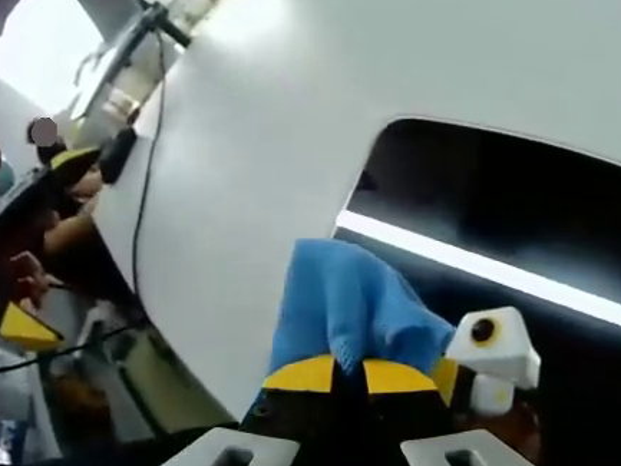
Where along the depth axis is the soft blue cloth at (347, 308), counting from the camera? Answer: ~11.4 centimetres
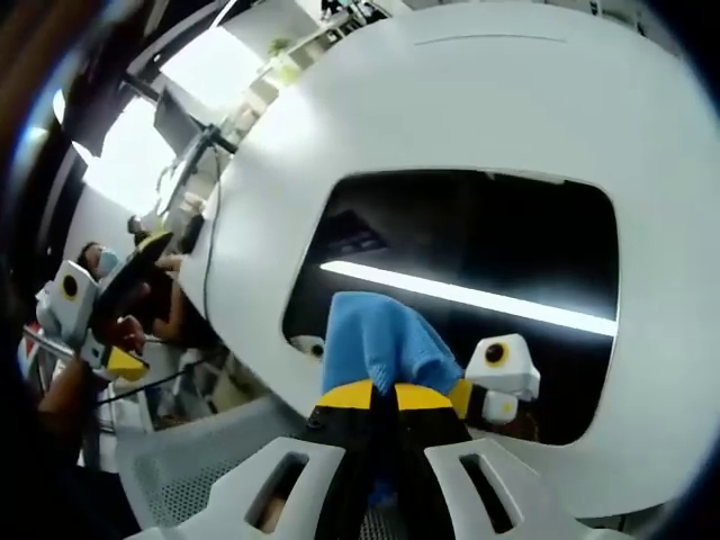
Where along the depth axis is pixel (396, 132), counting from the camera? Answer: ~20.7 centimetres
